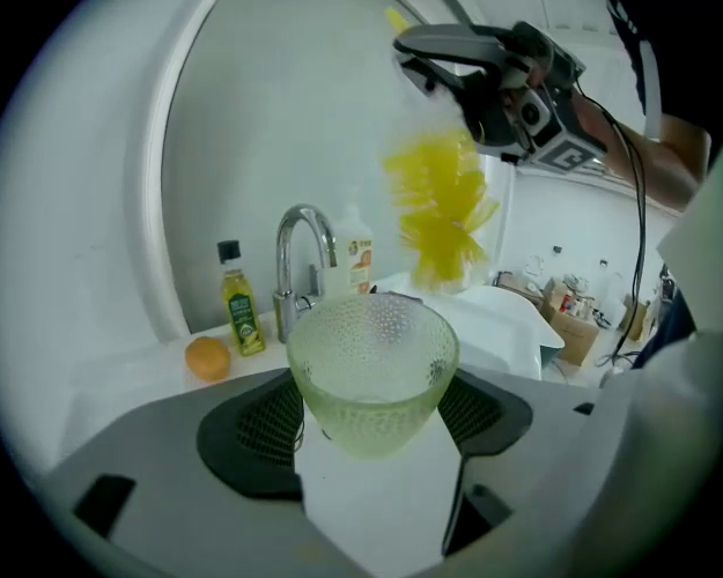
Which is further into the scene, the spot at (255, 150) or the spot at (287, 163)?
spot at (287, 163)
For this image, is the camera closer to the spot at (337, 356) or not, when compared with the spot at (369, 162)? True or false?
True
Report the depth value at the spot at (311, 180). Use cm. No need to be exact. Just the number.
40
